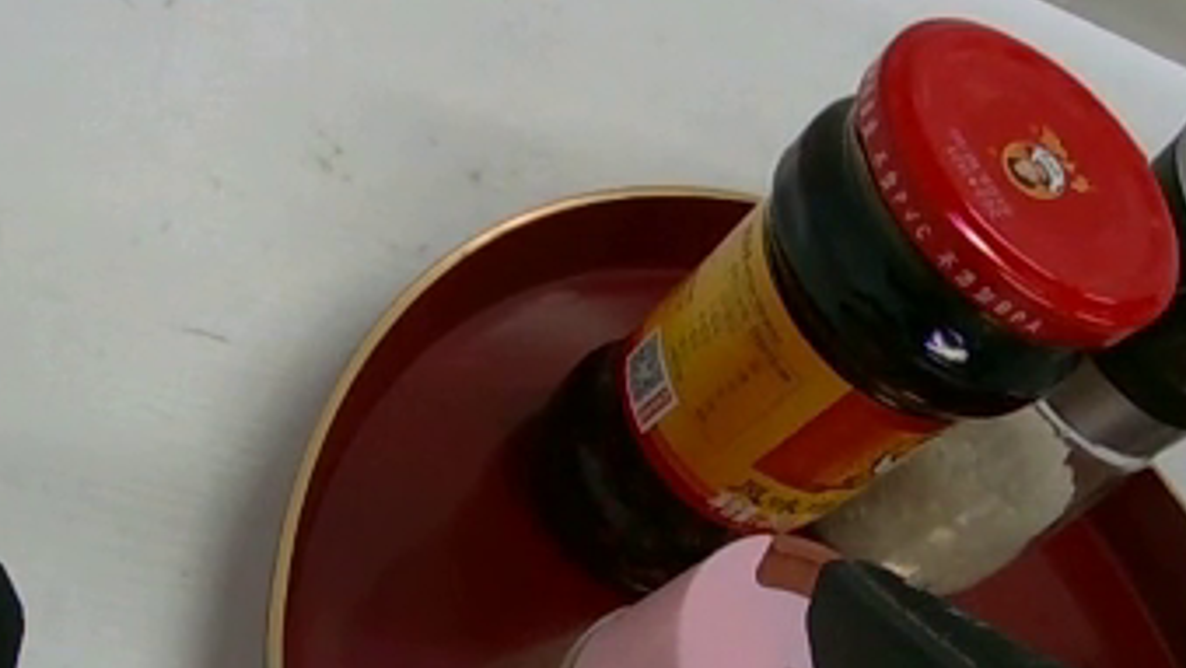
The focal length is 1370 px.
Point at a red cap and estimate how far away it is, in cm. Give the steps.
Position in the image: (1009, 176)
Endpoints: (883, 50), (1150, 317)
Size in the image = √((1150 − 883)² + (317 − 50)²) = 378 px
True size ≈ 6.3 cm
Distance = focal length × true size / size in the image = 1370 × 6.3 / 378 = 22.8 cm
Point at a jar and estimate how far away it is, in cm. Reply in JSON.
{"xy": [960, 232], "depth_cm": 21.6}
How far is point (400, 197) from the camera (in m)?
0.358
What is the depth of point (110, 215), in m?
0.317
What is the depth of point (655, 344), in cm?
28.5
